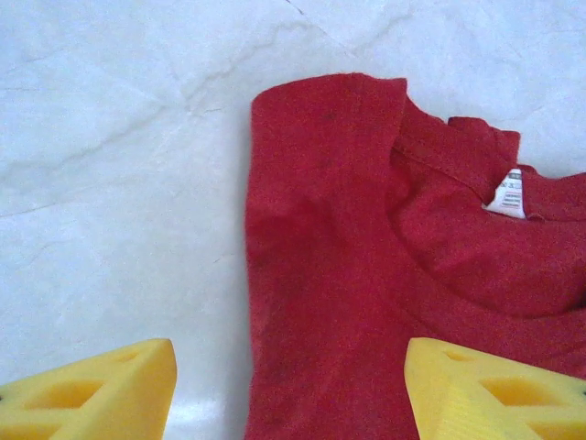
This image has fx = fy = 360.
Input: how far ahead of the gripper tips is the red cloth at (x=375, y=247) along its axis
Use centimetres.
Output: 7.5 centimetres more.
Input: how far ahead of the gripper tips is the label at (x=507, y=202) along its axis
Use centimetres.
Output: 8.8 centimetres more.
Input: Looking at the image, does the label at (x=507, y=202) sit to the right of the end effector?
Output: Yes
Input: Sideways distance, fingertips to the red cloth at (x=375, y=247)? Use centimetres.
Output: 4.0 centimetres right.
